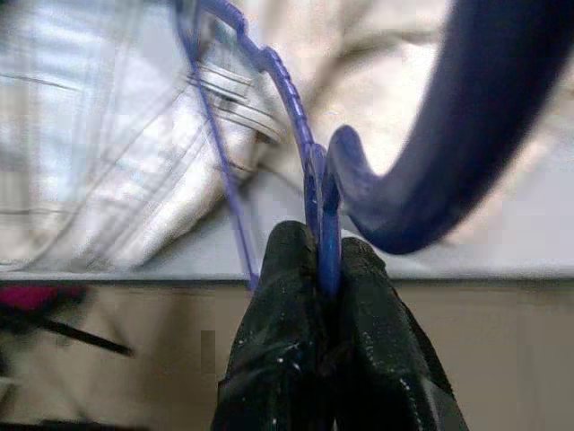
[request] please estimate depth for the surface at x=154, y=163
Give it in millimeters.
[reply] 190 mm
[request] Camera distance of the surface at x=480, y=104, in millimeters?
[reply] 52 mm
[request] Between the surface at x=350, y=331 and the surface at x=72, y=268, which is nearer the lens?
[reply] the surface at x=350, y=331
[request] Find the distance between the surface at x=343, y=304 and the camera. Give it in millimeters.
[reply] 68 mm
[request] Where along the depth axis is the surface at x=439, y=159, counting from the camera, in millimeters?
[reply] 60 mm
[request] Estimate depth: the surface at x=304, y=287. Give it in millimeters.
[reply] 66 mm
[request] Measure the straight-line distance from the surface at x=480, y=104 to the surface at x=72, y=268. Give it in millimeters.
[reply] 230 mm
